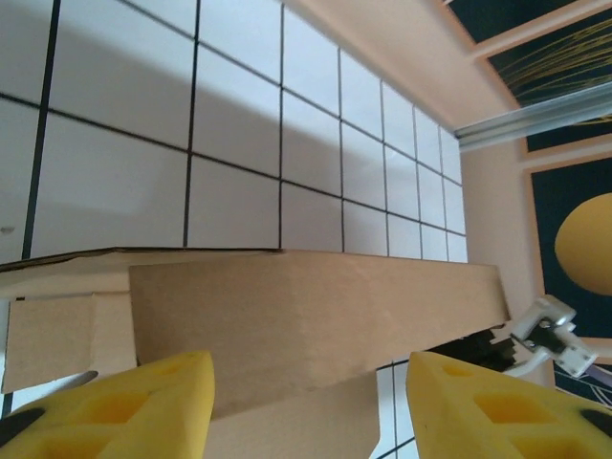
### What's the approach-axis offset to the box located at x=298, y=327 from the fingertips? Reply in plain English.
3.7cm ahead.

### For alignment with the box, what lateral step should the arm take? Reply in plain English.
0.4cm to the left, approximately.

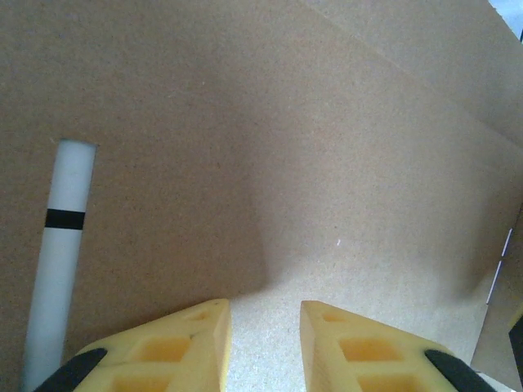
### What's the approach-axis offset to the cardboard located at x=279, y=169 from the fingertips? Reply in plain English.
2.7cm ahead.

### For alignment with the cardboard located at x=279, y=169, what lateral step should the arm take? Reply in plain English.
0.4cm to the right, approximately.

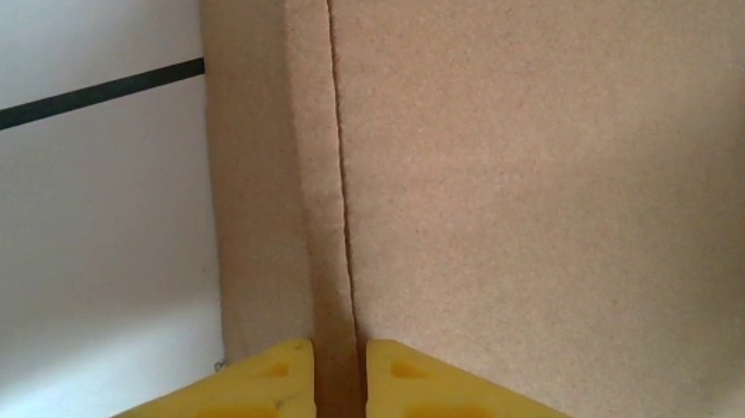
### What's the approach-axis offset to the cardboard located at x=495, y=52 from the fingertips? Reply in plain English.
4.4cm ahead.

### For alignment with the cardboard, what lateral step should the arm take? Reply in plain English.
3.2cm to the right, approximately.

